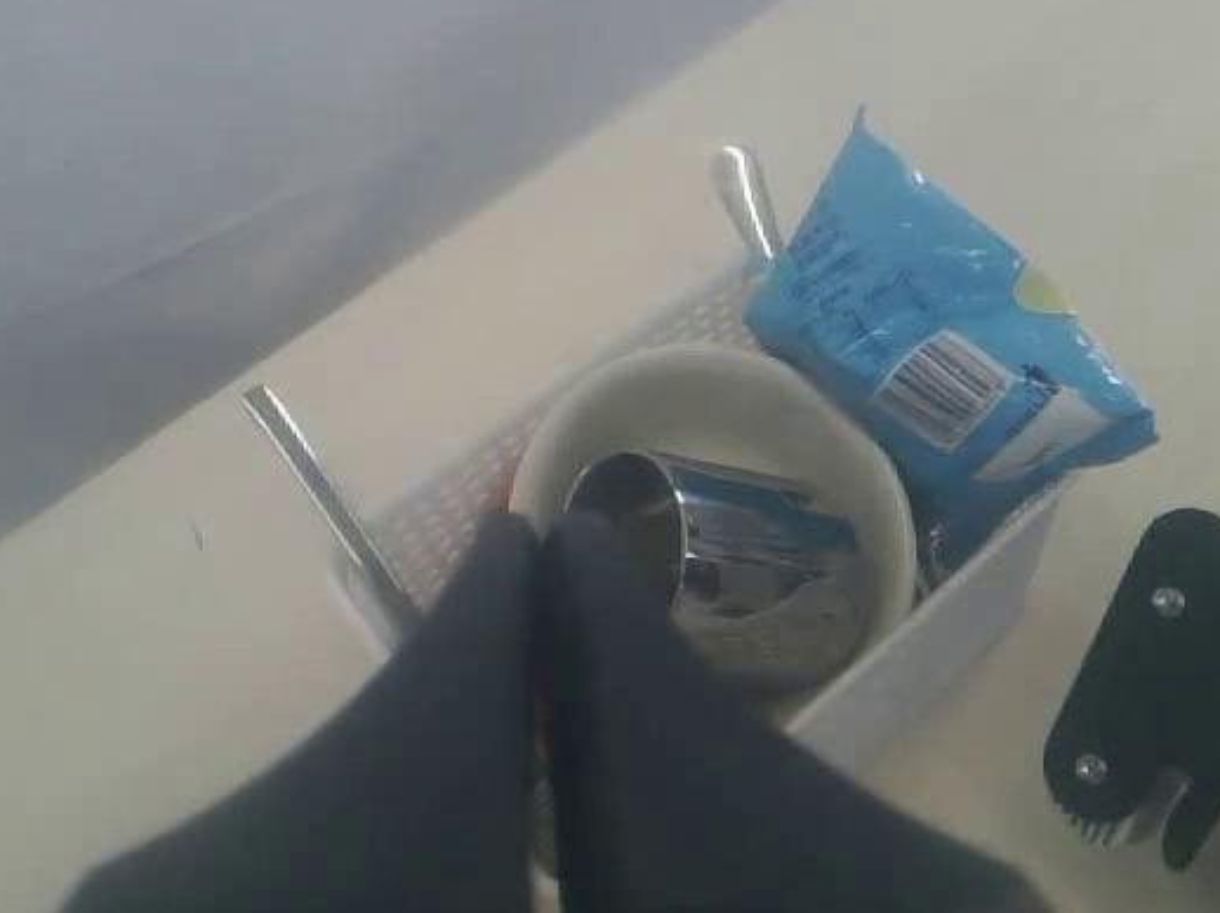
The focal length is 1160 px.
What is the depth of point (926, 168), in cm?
58.7
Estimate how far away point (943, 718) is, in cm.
39.5
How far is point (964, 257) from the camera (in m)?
0.333
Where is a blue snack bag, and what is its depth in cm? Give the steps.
Pixel: (917, 316)
Edges: (820, 188), (1038, 489)
Apparent span = √((1038 − 820)² + (489 − 188)²) = 372 px
True span ≈ 10.8 cm
Depth = focal length × true span ÷ apparent span = 1160 × 10.8 ÷ 372 = 33.7 cm
